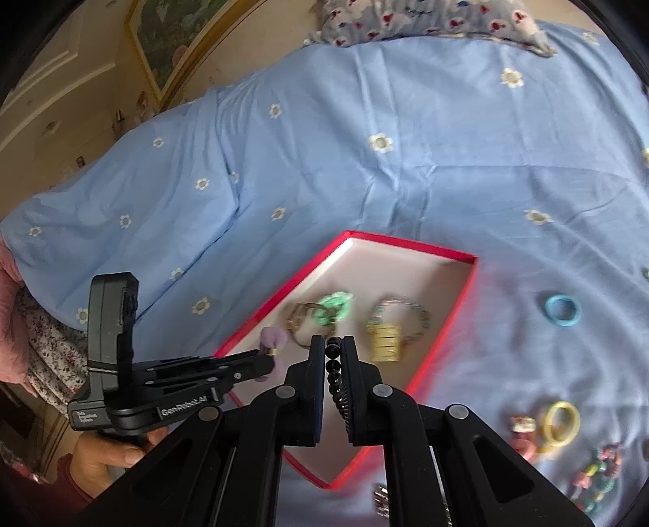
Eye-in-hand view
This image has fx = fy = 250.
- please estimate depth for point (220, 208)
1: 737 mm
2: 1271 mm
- 1: 737 mm
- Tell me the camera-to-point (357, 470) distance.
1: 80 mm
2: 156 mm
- 2: 156 mm
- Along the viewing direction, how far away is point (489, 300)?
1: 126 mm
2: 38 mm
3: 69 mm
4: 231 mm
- 4: 231 mm
